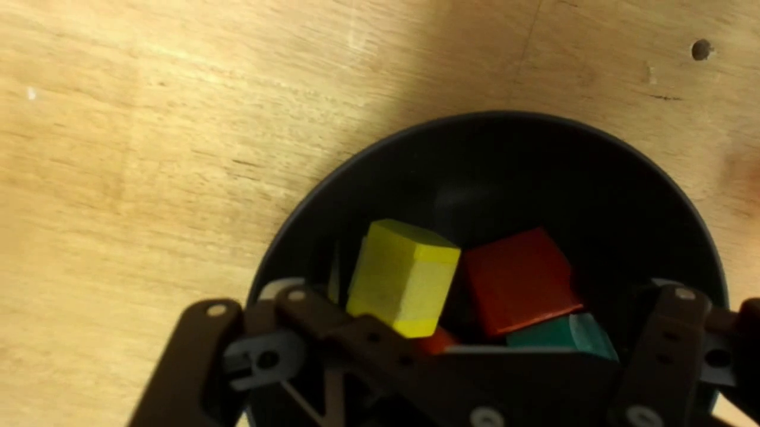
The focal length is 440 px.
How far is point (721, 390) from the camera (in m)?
0.118
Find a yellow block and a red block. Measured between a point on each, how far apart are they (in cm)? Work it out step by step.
Yellow block: pixel (407, 260), depth ≈ 16.2 cm
Red block: pixel (515, 267), depth ≈ 19.2 cm
Gap across the image ≈ 5.0 cm
Depth gap = 19.2 − 16.2 = 3.0 cm
Distance = √(gap across the image² + depth gap²) = √(5.0² + 3.0²) = 5.8 cm
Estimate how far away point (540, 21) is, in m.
0.195
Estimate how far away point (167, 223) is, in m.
0.199
